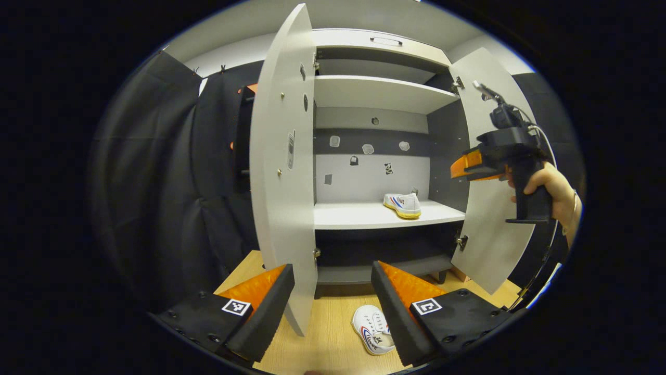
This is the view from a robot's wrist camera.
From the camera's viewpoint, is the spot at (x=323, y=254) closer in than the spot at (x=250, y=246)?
Yep.
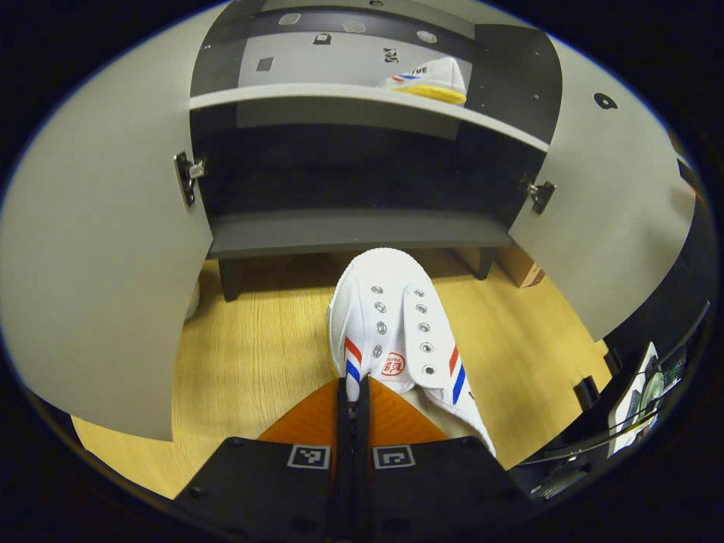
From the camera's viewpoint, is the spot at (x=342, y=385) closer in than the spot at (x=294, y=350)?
Yep.
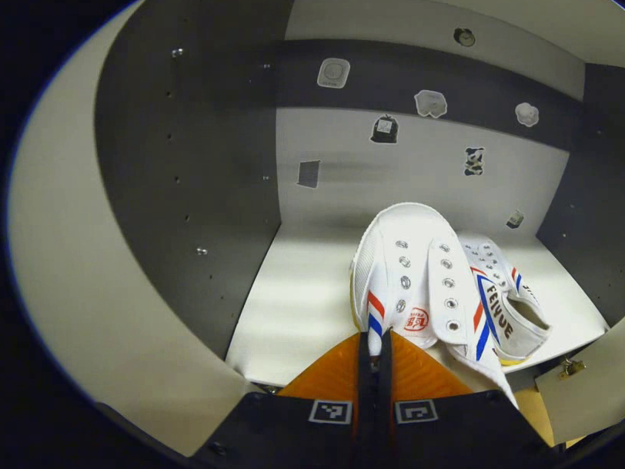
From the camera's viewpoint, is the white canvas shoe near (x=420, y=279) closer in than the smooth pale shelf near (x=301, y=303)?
Yep.
